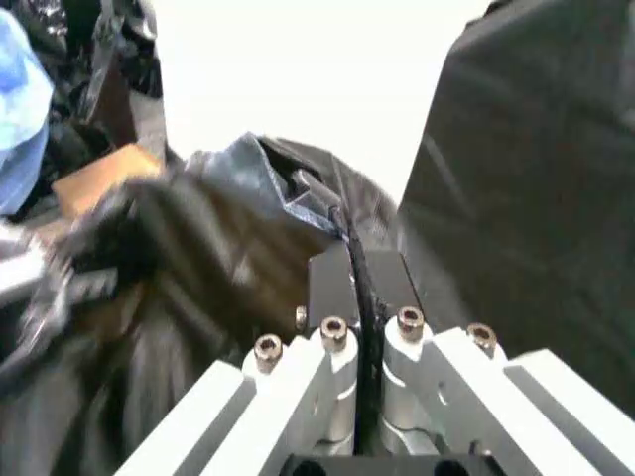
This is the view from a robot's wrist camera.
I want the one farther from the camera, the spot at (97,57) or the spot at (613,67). The spot at (97,57).
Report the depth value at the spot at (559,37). 24.1 centimetres.
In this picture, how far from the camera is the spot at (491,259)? 34.8 centimetres.
